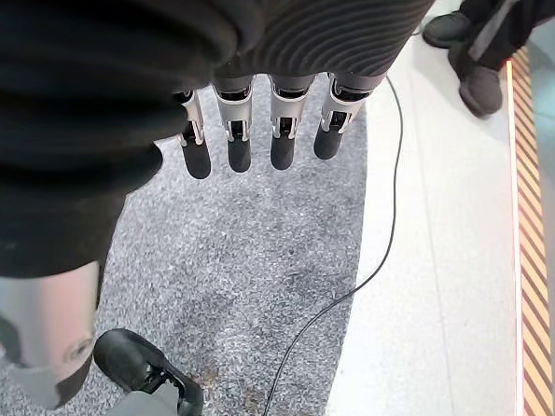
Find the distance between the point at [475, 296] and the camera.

Approx. 26.5 inches

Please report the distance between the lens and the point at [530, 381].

Approx. 23.9 inches

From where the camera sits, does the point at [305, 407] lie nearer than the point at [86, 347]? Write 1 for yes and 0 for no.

0

